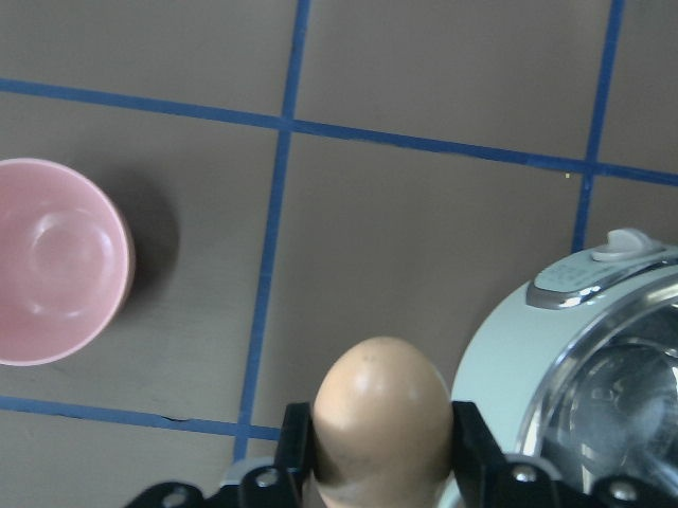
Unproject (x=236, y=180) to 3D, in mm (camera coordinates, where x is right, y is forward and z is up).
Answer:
(-82, 375, 56)

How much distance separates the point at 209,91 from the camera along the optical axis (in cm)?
37.4

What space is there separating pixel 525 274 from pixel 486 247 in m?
0.038

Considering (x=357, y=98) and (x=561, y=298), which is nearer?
(x=561, y=298)

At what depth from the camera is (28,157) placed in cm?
36.7

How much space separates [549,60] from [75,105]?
367mm

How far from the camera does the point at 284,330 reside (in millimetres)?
378

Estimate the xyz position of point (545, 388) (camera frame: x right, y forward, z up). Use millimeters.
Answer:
(103, 252, -70)

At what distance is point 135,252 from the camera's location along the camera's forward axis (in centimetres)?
37.1

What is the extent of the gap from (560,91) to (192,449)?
400 mm

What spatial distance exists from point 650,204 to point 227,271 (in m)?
0.339

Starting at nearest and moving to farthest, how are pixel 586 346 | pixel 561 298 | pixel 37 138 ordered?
1. pixel 586 346
2. pixel 561 298
3. pixel 37 138

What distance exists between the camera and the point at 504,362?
0.299 meters

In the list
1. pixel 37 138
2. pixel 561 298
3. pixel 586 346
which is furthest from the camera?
pixel 37 138

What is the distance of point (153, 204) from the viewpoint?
0.372 m

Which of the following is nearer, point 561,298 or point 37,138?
point 561,298

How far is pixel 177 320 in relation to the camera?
37.4 centimetres

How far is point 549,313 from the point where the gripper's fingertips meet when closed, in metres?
0.168

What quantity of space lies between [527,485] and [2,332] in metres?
0.355

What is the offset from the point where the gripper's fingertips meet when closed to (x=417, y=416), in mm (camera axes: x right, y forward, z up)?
(9, -21, 12)

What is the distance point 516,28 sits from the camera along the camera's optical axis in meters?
0.385

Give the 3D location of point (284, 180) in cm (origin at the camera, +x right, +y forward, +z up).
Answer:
(-4.6, 37.7, 5.6)

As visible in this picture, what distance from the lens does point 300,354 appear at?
0.378 meters

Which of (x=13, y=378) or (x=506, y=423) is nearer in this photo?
(x=506, y=423)

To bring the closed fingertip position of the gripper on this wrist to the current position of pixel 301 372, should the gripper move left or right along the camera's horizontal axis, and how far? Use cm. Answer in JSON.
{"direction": "left", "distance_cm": 4.4}

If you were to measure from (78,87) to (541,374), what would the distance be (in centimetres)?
37.5

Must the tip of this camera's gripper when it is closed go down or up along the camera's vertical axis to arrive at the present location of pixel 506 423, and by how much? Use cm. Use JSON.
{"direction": "down", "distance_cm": 3.6}
